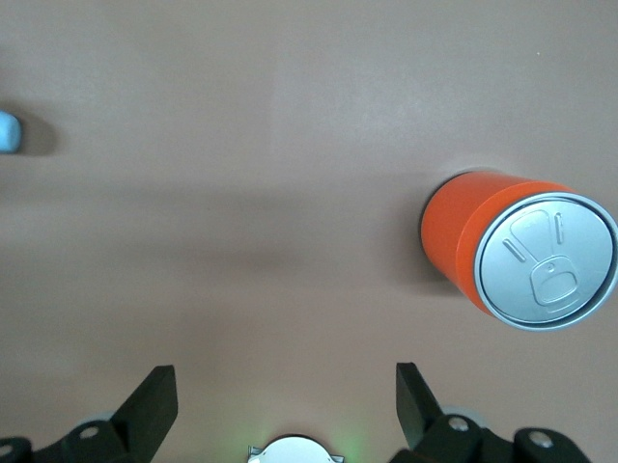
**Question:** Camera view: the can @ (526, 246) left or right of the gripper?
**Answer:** right

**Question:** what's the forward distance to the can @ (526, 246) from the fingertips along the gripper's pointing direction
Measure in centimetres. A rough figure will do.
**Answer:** roughly 25 centimetres

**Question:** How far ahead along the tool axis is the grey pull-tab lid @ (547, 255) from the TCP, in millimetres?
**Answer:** roughly 251 millimetres

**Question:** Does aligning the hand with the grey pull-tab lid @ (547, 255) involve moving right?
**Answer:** yes

